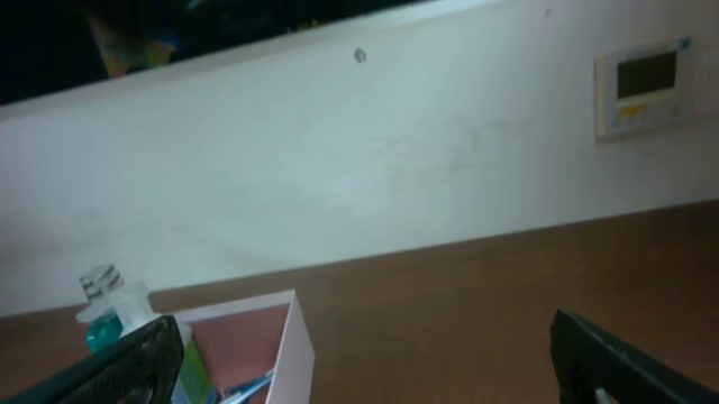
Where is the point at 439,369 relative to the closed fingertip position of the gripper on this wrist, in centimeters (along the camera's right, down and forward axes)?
(8.6, 14.0, 27.9)

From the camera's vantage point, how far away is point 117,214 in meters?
0.671

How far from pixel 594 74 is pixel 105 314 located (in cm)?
70.0

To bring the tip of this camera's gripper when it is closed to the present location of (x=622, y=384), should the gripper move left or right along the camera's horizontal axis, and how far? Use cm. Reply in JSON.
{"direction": "right", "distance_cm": 5.1}

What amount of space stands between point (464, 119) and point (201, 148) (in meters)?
0.443

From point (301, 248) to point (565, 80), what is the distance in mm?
515

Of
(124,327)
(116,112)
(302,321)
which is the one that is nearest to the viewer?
(124,327)

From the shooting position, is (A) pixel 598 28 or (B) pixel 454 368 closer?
(B) pixel 454 368

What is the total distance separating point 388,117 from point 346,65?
0.341 ft

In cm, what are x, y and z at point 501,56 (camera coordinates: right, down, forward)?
(22.2, -22.0, 55.3)

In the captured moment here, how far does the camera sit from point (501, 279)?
0.502m

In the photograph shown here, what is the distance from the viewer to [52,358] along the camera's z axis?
0.544 m

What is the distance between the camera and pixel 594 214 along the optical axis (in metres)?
0.615

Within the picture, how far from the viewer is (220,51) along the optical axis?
576mm

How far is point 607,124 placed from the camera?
22.29 inches

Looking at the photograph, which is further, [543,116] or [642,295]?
[543,116]

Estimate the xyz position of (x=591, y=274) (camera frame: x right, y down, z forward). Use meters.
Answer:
(0.307, 0.096, 0.471)

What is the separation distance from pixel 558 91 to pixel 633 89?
0.350 ft

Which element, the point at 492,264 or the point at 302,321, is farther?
the point at 492,264

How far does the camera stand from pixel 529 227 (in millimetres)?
629

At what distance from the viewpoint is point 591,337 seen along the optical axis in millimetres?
78

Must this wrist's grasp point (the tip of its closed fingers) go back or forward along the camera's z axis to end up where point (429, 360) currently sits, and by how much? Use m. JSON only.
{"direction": "forward", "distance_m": 0.294}

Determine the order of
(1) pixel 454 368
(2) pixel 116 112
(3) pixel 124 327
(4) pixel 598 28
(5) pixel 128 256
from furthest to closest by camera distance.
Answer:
1. (5) pixel 128 256
2. (2) pixel 116 112
3. (4) pixel 598 28
4. (1) pixel 454 368
5. (3) pixel 124 327

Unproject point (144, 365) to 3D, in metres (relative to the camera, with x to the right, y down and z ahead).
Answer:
(-0.046, 0.036, 0.078)

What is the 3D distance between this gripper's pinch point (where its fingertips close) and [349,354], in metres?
0.359

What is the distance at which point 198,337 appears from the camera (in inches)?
16.49

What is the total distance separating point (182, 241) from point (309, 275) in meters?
0.253
